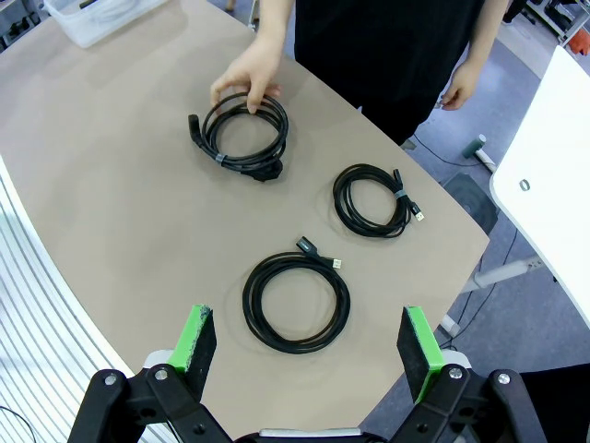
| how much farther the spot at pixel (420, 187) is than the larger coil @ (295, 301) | 9.6 cm |
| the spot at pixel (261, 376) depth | 44.5 cm |
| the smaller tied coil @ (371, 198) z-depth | 56.0 cm |
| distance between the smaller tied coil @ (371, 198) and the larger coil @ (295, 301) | 21.8 cm |
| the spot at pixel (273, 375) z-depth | 44.8 cm |
